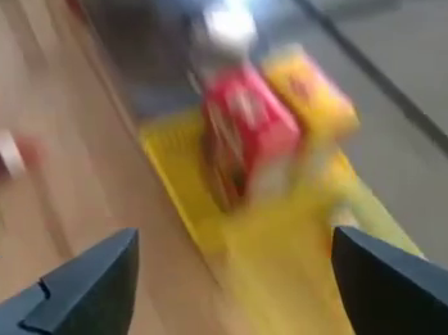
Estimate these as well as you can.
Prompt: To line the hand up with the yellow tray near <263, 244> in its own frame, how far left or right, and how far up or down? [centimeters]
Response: right 4, down 13

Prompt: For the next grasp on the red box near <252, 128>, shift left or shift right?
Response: right

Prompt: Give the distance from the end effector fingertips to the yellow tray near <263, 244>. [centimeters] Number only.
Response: 26

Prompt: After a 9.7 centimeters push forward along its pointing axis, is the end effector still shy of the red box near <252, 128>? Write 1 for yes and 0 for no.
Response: 1

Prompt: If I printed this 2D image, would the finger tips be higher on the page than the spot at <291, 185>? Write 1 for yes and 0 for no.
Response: 0

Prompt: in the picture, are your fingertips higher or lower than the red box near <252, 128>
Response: lower

